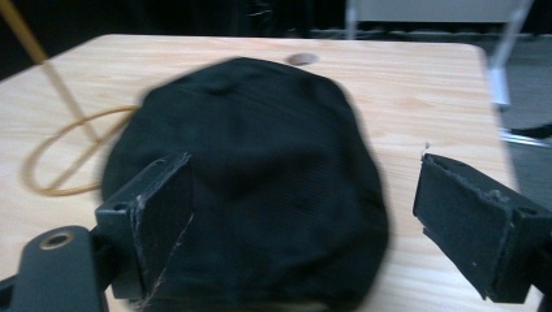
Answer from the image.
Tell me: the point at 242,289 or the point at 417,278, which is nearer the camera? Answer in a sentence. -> Comparing the point at 242,289 with the point at 417,278, the nearer to the camera is the point at 242,289.
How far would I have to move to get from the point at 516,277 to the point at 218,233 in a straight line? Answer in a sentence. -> The point at 516,277 and the point at 218,233 sit about 4.3 inches from each other.
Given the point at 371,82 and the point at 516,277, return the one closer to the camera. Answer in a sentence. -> From the camera's viewpoint, the closer of the point at 371,82 and the point at 516,277 is the point at 516,277.
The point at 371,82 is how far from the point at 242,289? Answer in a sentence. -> The point at 242,289 and the point at 371,82 sit about 12.6 inches from each other.
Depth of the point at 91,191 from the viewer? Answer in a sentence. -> Measured from the camera, the point at 91,191 is 11.1 inches away.
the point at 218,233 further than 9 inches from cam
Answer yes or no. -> no
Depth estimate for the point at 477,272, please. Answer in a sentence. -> The distance from the camera to the point at 477,272 is 2.8 inches.
